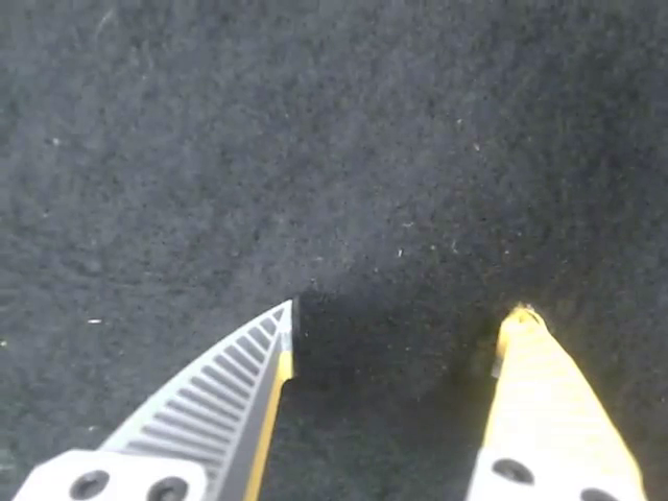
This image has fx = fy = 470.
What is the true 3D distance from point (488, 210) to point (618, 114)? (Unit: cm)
4.0 centimeters
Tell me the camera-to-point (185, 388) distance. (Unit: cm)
9.4 centimeters
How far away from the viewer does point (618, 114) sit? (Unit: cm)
12.0 centimeters
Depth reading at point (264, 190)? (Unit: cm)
11.8 centimeters
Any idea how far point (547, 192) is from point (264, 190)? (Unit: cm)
7.3 centimeters
